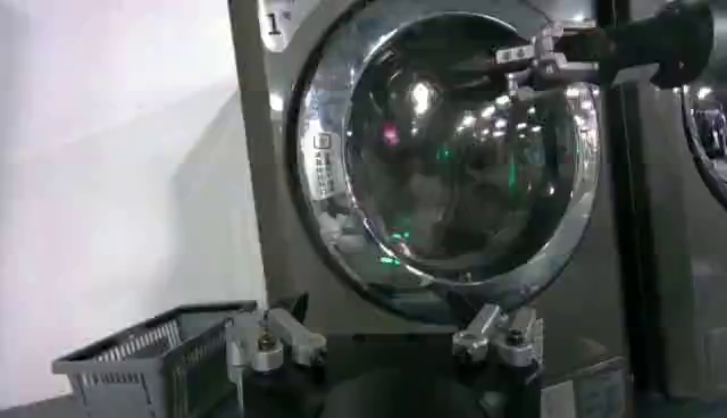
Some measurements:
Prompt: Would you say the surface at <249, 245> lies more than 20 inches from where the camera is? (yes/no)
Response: yes

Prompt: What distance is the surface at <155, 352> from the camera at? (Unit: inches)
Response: 43.2

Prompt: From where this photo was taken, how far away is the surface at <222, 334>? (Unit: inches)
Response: 41.7

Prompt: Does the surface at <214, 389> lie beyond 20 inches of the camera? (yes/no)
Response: yes

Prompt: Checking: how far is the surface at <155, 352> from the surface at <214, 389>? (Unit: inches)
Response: 8.5

